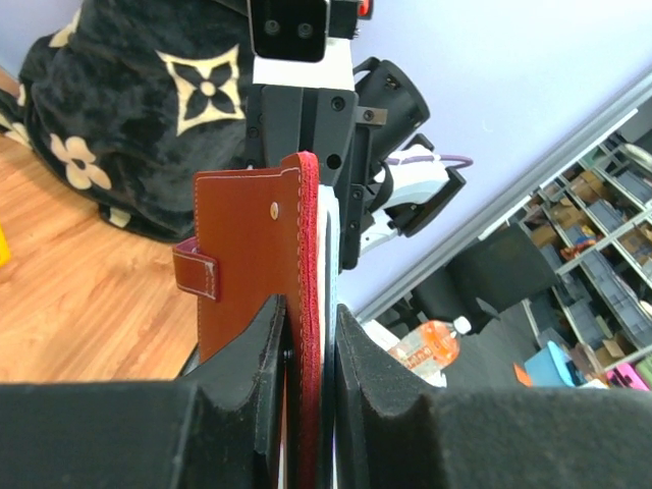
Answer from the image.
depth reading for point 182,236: 78.1 centimetres.
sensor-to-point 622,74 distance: 71.6 centimetres.
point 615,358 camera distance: 412.6 centimetres.
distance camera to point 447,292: 265.2 centimetres.
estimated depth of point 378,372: 8.4 centimetres.
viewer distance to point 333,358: 11.4 centimetres.
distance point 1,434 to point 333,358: 8.8 centimetres.
